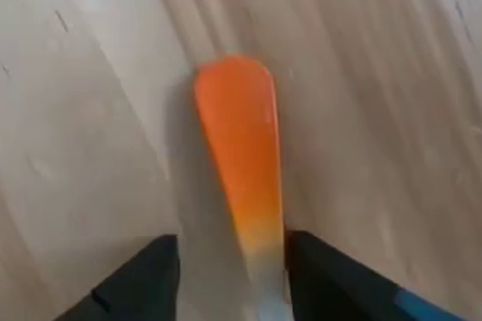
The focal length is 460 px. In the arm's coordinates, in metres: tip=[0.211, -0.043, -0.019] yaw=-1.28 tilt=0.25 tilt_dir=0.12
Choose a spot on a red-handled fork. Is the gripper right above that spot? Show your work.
Red-handled fork: pixel (243, 147)
Going straight down, the gripper lands at: (232, 253)
Gap right in the image ≈ 0.000 m
Gap up in the image ≈ 0.026 m
Image right, in the arm's axes = (cos(yaw), sin(yaw)) = (cos(-1.28), sin(-1.28)) = (0.287, -0.958)
Image up, in the arm's axes = (-sin(yaw), cos(yaw)) = (0.958, 0.287)
Move = gap right · image right + gap up · image up = 0.000 · (0.287, -0.958) + 0.026 · (0.958, 0.287) = (0.025, 0.007) m
Goal = tip + move = (0.211, -0.043) + (0.025, 0.007) = (0.236, -0.036) m
Length of the move = √(0.025² + 0.007²) = 0.026 m
Lined up (within 0.02 m)? 0.026 ≥ 0.02, so no
